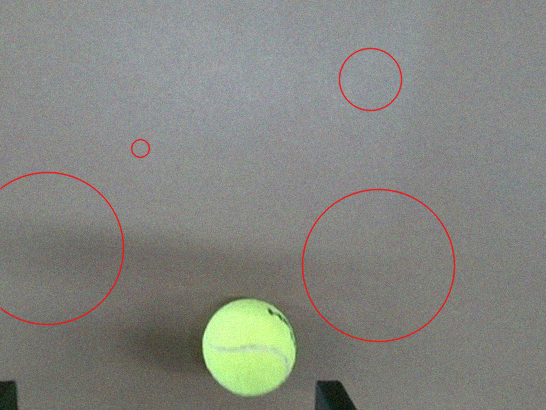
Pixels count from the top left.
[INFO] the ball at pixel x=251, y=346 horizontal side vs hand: right
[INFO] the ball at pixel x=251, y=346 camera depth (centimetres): 34.0
